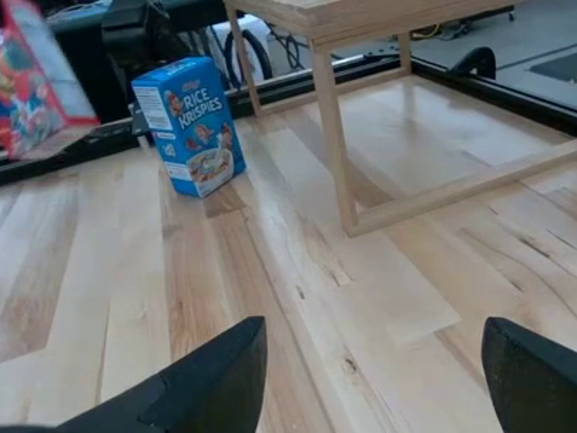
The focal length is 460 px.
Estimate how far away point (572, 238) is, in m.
0.33
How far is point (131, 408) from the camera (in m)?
0.06
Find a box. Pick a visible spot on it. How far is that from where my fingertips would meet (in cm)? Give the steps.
Where the fingertips would meet: at (377, 339), depth ≈ 10.9 cm
Box: at (178, 91), depth ≈ 43.5 cm
Ahead = object depth - fingertip depth = 43.5 - 10.9 = 32.6 cm
Right of the fingertips ≈ -15.6 cm
Down from the fingertips ≈ -17.9 cm
Straight-line distance = sqrt(ahead^2 + right^2 + down^2) = sqrt(32.6^2 + (-15.6)^2 + (-17.9)^2) = 40.3 cm
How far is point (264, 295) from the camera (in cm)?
33.7
